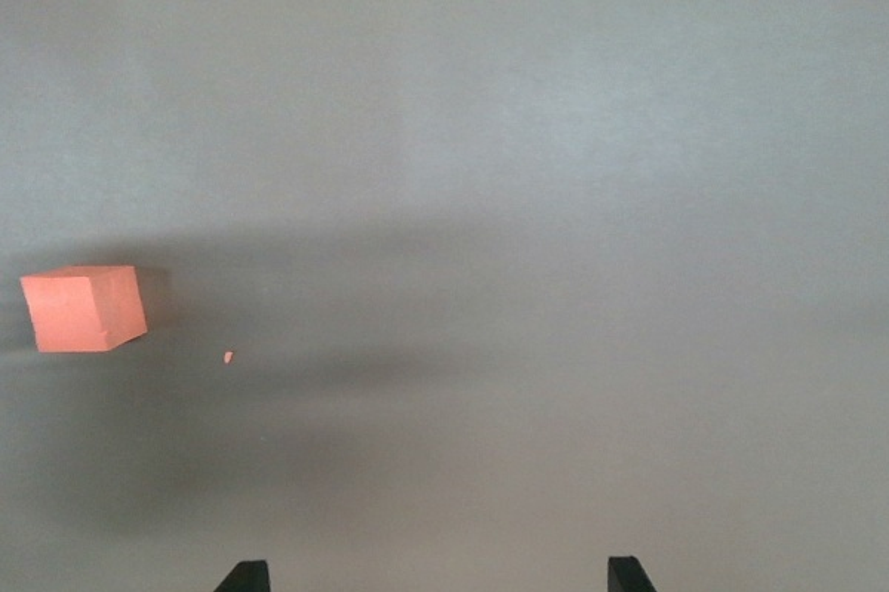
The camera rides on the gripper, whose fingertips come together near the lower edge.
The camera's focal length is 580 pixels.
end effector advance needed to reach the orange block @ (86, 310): 30.5 cm
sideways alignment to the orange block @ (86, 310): 30.0 cm left
